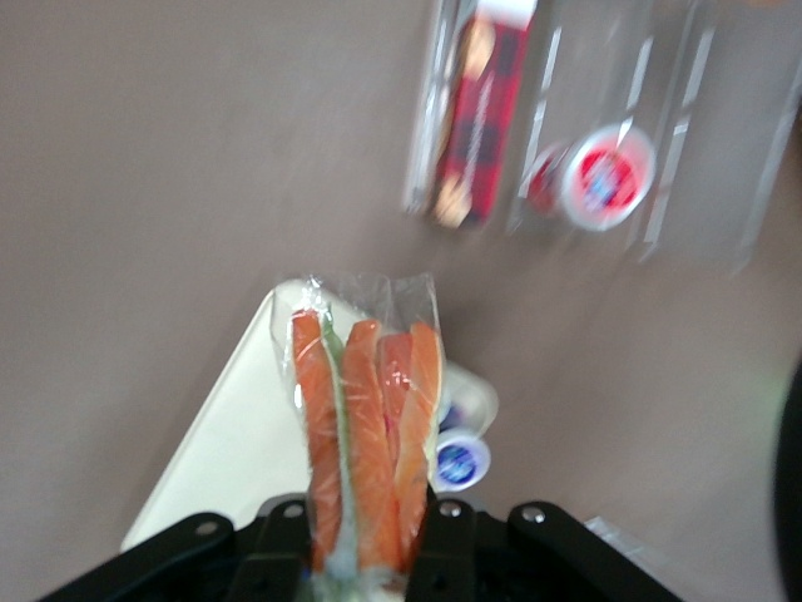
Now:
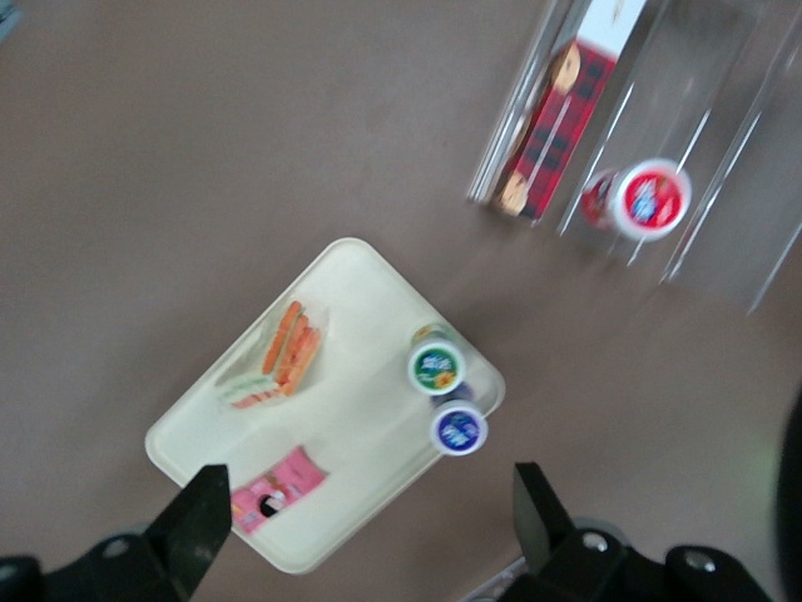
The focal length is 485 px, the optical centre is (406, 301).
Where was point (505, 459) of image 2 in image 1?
[515, 468]
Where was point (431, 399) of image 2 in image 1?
hidden
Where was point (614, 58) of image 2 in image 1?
[525, 23]
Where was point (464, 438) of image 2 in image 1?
[465, 469]
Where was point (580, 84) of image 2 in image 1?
[497, 59]
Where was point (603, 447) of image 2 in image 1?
[611, 429]
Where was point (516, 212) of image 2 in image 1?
[461, 219]
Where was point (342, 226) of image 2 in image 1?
[277, 270]
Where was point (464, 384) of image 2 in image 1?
[453, 405]
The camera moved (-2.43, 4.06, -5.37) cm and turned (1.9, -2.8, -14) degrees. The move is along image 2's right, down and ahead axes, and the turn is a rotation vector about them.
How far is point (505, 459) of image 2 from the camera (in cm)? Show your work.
Match in image 1: (515, 468)
Lens distortion: small
With the camera's turn undone = (515, 468) rotated by (-1.9, 2.8, 14) degrees = (495, 513)
Shift in y = 513 - 459 = 54 px
Pixels from centre = 513 - 301 = 212 px
Depth = (focal length · move down - pixels from centre · move ahead) / shift = (485 · 4.06 - 212 · (-5.37)) / 54 = (1969.1 - (-1138.44)) / 54 = 3107.54 / 54 = 57.5 cm
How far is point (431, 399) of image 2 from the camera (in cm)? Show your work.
Match in image 1: hidden, so can't triangulate
Depth by eye ≈ 56.5 cm
